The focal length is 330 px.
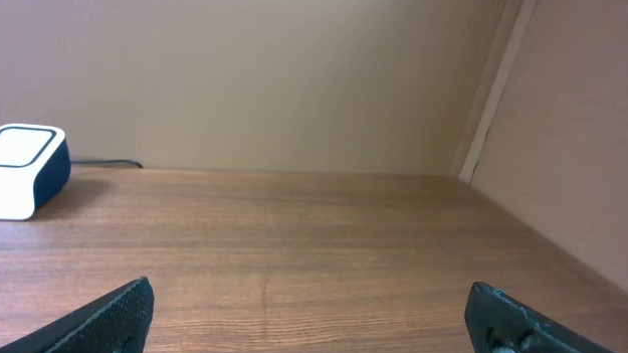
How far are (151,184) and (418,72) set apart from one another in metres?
0.523

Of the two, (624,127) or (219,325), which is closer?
(219,325)

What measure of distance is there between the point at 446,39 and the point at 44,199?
700mm

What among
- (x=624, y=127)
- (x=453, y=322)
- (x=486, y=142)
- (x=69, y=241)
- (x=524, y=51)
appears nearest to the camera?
(x=453, y=322)

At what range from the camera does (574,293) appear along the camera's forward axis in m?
0.425

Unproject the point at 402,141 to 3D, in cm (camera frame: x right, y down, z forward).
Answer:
(18.5, -7.4, 68.5)

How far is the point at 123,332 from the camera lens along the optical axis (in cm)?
8.0

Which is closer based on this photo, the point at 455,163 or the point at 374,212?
the point at 374,212

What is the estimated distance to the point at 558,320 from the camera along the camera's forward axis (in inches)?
14.70

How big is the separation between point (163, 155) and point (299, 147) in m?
0.251

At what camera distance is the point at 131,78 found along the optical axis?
1.700ft

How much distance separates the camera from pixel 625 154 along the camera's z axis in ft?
1.513

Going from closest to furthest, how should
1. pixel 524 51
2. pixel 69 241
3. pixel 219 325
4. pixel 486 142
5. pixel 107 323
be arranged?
1. pixel 107 323
2. pixel 219 325
3. pixel 69 241
4. pixel 524 51
5. pixel 486 142

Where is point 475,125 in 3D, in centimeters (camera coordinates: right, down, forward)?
(35.2, -11.1, 71.1)

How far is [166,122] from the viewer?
55.9 cm

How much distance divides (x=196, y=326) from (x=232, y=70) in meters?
0.404

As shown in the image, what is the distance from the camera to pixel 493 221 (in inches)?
22.77

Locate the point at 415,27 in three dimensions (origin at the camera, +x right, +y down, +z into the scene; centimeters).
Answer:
(18.4, -26.9, 59.0)

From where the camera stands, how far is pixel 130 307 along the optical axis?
0.270ft

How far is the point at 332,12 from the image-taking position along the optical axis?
54.6cm

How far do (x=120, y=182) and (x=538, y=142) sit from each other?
72.7 cm

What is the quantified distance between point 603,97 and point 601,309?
1.009ft

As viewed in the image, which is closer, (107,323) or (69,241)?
(107,323)
